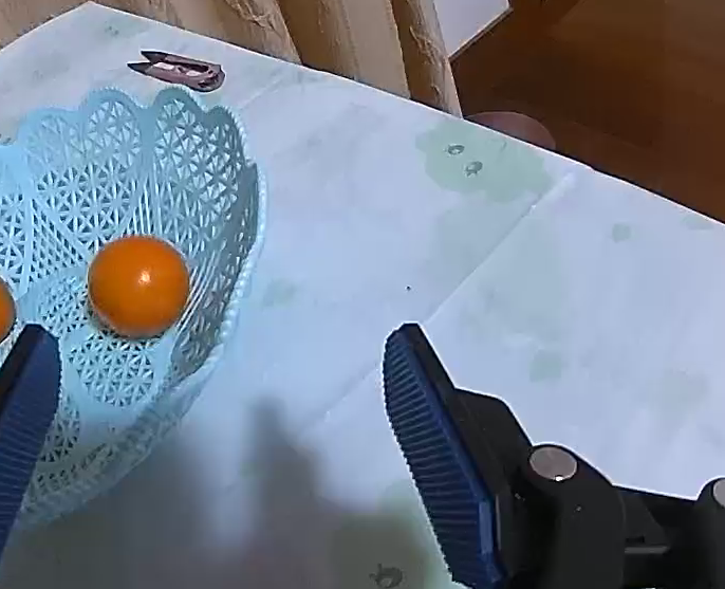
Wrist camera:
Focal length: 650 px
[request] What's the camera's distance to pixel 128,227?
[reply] 0.272 meters, roughly.
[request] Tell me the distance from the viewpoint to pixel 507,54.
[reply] 1.548 meters, roughly.
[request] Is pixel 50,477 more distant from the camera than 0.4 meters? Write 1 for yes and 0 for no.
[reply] 0
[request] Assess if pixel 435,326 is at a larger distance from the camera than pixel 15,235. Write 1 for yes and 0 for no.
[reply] 0
